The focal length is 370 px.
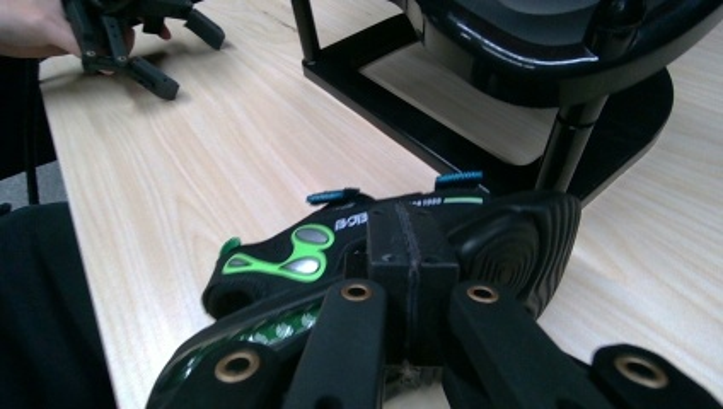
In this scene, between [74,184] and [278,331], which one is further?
[74,184]

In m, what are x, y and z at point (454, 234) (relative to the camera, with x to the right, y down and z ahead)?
(0.024, 0.008, 0.097)

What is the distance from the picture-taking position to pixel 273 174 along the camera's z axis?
0.897ft

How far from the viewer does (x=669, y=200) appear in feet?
0.718

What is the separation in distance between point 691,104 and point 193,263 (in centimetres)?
36.3

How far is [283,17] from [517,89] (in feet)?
1.232

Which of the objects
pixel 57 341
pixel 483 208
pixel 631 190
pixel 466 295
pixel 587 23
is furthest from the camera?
pixel 57 341

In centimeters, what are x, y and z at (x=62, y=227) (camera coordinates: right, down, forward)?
(-25.8, 2.0, 31.8)

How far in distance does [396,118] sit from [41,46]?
1.098 ft

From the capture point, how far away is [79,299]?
29.1cm

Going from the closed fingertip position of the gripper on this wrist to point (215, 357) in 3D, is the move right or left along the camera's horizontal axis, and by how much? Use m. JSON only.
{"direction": "left", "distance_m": 0.031}

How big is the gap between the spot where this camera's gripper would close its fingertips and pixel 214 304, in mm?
69

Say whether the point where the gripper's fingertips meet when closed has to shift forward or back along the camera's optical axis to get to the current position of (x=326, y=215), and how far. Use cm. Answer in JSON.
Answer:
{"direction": "forward", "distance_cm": 4.8}

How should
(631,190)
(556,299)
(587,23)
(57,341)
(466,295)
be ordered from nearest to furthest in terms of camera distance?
1. (466,295)
2. (587,23)
3. (556,299)
4. (631,190)
5. (57,341)

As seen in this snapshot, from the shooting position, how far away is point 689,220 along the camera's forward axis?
0.685 ft

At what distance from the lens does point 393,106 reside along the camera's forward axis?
0.954 ft

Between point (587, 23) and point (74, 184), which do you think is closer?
point (587, 23)

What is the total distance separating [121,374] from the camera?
0.628ft

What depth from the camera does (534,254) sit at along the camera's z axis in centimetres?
12.0

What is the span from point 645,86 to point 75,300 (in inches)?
18.17

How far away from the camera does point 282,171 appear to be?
27.5 cm

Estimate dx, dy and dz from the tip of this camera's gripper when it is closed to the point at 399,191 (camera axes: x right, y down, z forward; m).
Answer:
(0.017, -0.015, 0.134)

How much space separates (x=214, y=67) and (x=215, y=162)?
153mm

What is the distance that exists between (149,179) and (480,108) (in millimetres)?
265

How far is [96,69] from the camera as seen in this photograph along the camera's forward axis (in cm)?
32.1

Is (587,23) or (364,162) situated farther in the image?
(364,162)

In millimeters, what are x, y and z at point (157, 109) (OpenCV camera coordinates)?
(-193, -90, 351)
